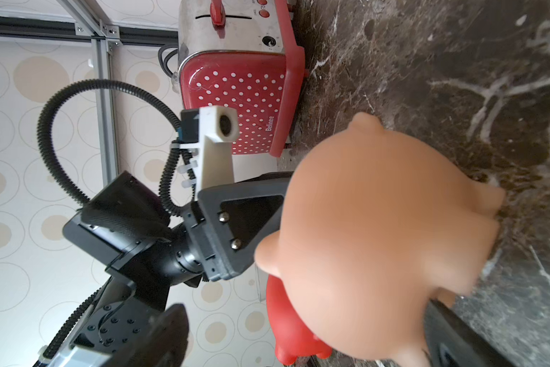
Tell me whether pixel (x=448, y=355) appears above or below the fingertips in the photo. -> below
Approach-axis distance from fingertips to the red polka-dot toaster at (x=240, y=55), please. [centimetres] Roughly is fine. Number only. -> 31
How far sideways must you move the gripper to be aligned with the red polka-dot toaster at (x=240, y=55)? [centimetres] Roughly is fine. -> 9 to the left
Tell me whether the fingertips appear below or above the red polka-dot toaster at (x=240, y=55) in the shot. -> below
